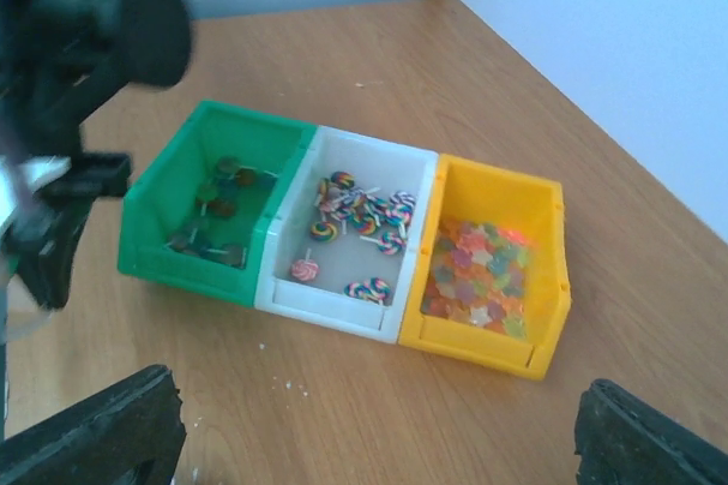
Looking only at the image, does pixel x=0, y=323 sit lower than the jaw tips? Nope
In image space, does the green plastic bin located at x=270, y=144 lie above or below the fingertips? Above
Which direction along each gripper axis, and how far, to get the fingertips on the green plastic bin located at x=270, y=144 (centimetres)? 11.7 left, then 5.3 down, then 39.4 forward
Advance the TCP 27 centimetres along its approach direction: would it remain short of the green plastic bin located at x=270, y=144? Yep
